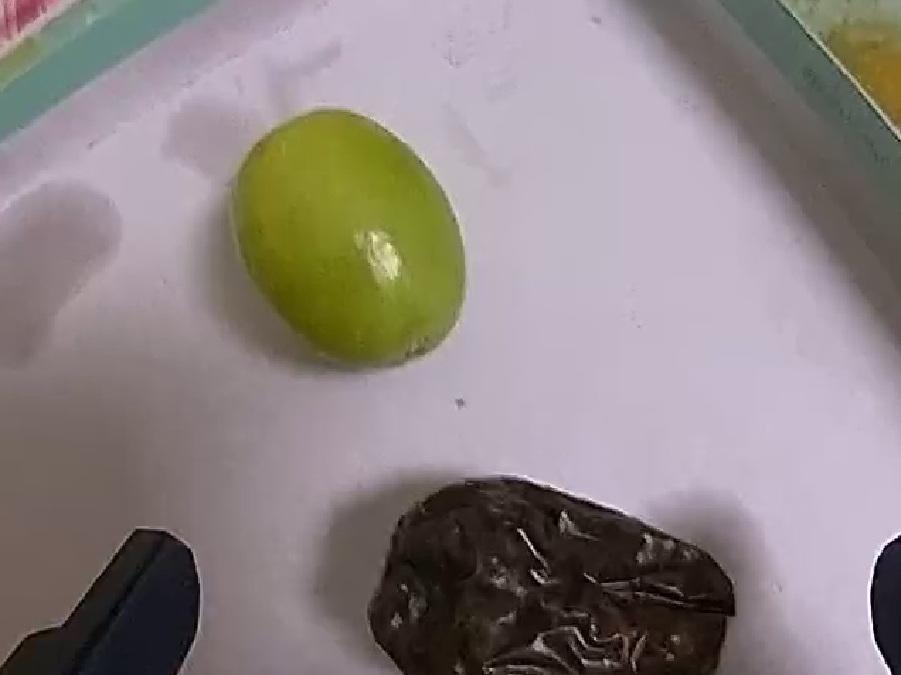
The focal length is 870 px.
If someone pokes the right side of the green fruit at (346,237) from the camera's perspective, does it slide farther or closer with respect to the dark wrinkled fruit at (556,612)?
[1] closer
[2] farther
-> 2
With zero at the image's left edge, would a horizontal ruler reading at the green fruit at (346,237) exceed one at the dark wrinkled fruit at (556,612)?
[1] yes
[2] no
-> 2
